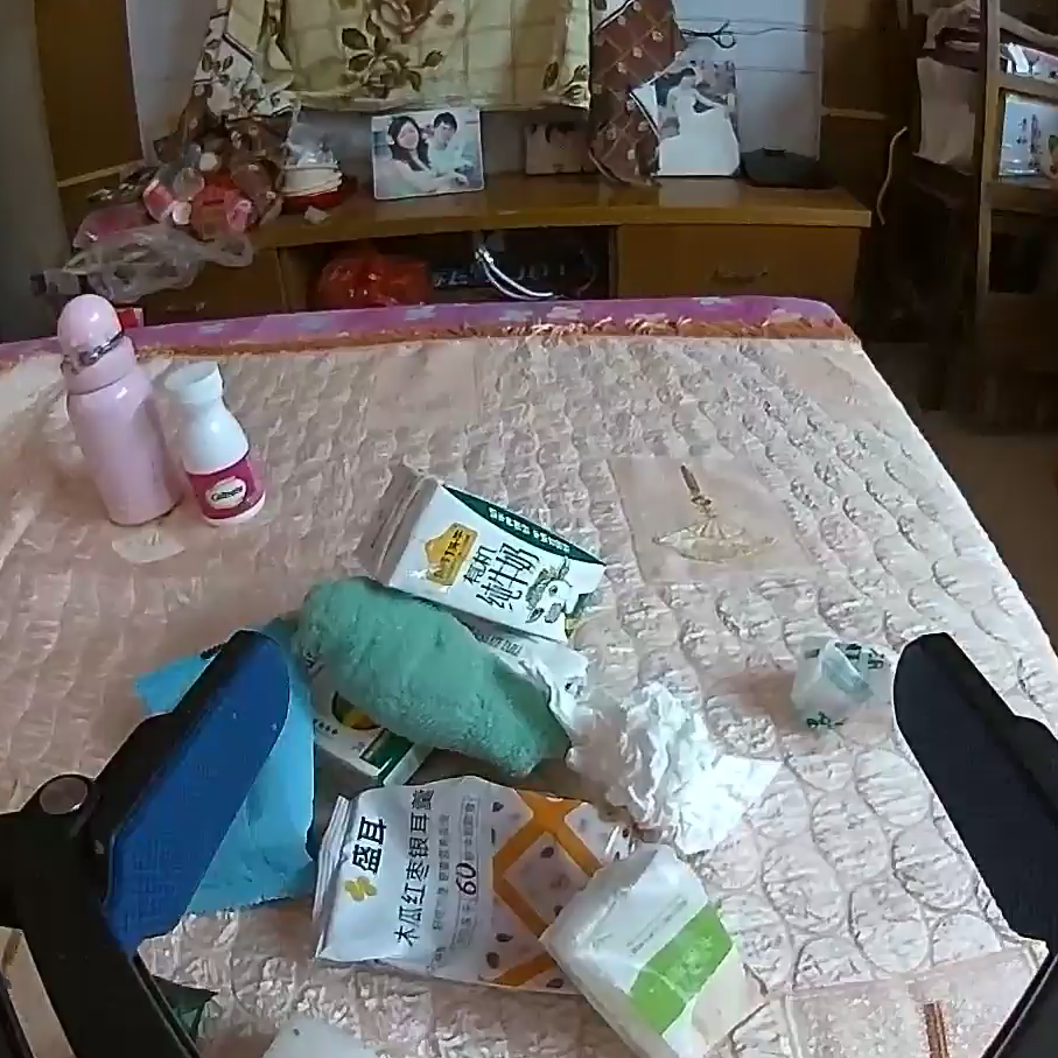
Out of the white snack pouch and the small crumpled wrapper, the one further from the camera is the small crumpled wrapper.
A gripper closing on the milk carton needs an opening of about 4.9 cm.
Between the green cloth and the tissue pack, the one closer to the camera is the tissue pack.
